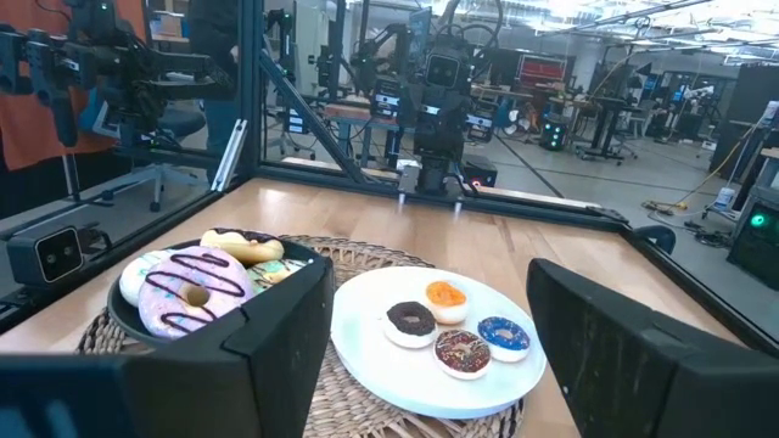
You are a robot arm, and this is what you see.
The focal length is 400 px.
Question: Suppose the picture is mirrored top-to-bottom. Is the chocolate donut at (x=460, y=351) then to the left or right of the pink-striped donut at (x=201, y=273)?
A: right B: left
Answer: A

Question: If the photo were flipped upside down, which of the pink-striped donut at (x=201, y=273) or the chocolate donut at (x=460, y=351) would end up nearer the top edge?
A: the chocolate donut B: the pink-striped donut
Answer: A

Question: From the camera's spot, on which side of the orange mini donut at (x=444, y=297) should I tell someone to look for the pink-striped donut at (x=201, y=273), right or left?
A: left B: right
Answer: A

